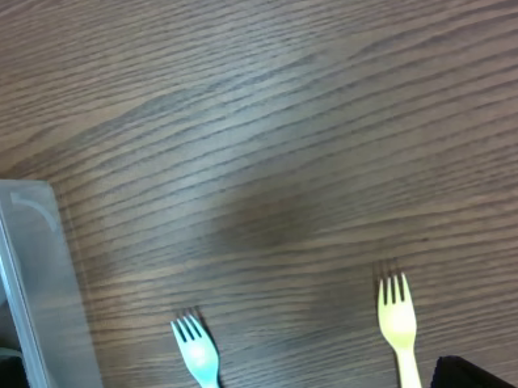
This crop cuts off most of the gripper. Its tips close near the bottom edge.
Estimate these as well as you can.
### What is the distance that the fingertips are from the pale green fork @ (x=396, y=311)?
24.3 cm

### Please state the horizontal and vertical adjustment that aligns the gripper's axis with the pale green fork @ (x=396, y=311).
right: 12.3 cm, down: 11.0 cm

